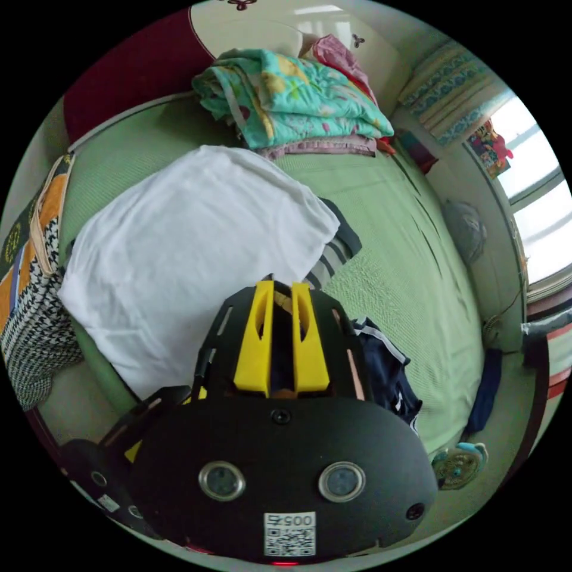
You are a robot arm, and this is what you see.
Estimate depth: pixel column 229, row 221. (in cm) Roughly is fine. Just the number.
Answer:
19
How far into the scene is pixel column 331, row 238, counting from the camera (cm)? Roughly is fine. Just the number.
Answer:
25
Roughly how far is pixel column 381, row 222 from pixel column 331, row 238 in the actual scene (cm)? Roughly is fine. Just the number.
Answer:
22
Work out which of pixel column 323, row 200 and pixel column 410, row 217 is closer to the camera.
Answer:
pixel column 323, row 200
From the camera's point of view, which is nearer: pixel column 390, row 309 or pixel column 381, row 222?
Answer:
pixel column 390, row 309
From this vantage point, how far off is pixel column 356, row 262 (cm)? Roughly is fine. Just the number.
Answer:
29
